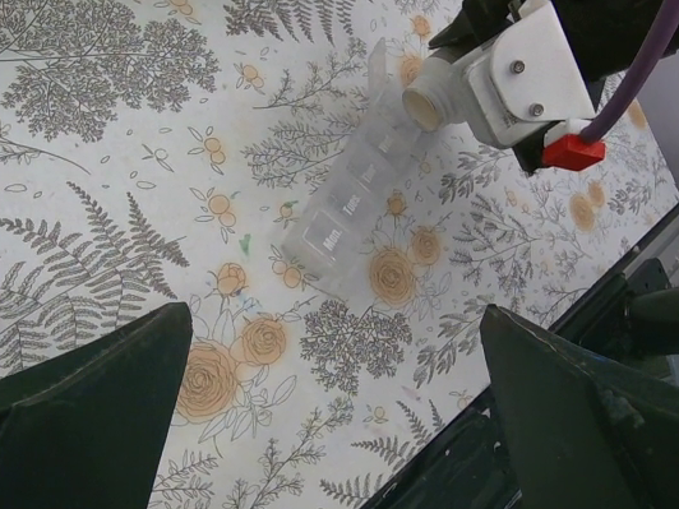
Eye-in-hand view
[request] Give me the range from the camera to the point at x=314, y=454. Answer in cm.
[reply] 28.5 cm
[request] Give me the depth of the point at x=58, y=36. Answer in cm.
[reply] 26.1 cm
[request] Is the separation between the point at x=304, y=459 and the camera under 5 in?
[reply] nope
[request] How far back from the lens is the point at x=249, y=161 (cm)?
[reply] 30.6 cm
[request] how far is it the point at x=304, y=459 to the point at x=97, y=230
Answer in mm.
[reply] 166 mm
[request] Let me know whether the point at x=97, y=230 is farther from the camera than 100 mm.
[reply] yep
